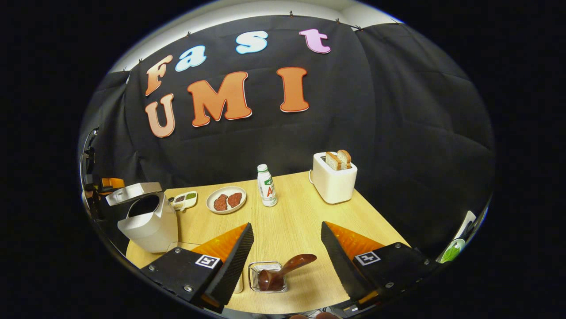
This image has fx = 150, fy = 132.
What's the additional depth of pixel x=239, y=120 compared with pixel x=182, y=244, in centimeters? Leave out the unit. 38.8
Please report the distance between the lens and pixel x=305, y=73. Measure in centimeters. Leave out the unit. 64.5
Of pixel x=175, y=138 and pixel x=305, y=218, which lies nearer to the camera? pixel x=305, y=218
